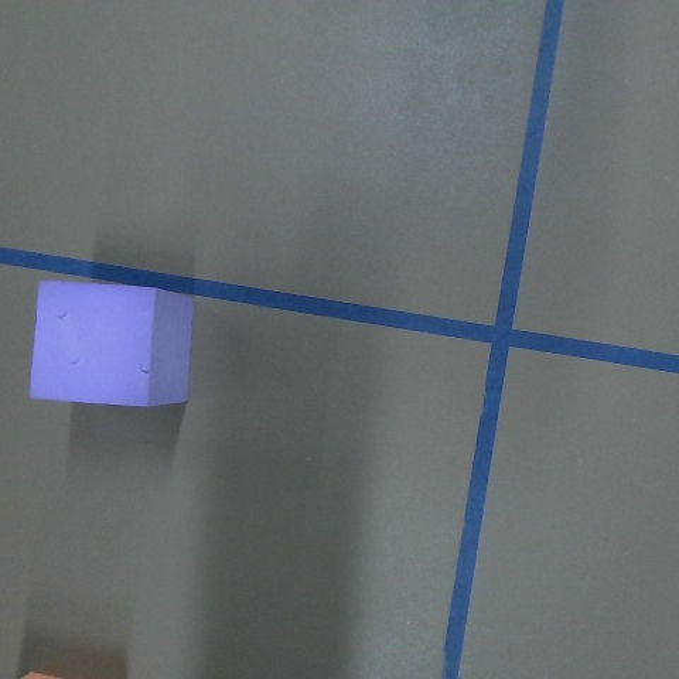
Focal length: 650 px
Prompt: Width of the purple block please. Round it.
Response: 3 inches

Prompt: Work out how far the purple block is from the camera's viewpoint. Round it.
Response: 13 inches

